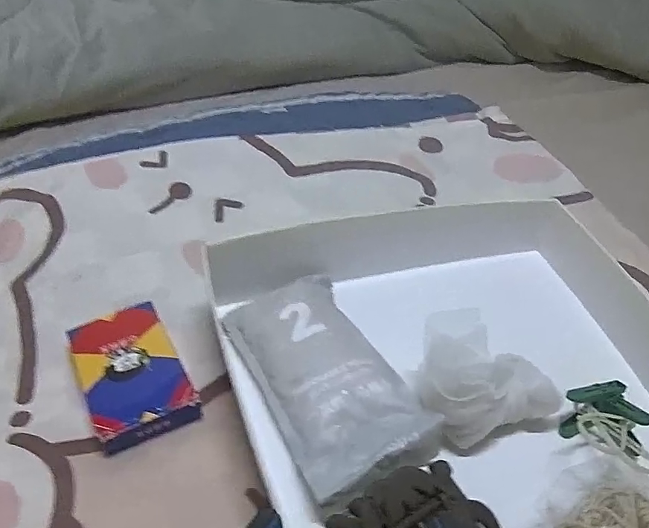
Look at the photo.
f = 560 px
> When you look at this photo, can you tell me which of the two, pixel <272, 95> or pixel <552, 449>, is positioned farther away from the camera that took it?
pixel <272, 95>
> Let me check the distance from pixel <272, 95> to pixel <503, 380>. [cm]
45.0
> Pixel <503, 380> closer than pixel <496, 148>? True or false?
True.
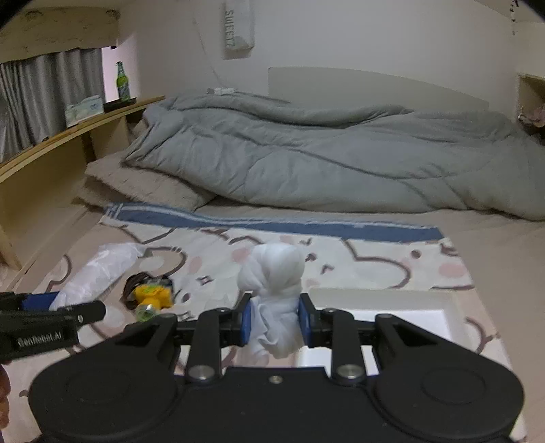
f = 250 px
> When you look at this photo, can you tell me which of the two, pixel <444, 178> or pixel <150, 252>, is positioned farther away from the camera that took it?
pixel <444, 178>
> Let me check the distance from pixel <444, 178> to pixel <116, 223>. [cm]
99.5
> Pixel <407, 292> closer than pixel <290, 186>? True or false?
True.
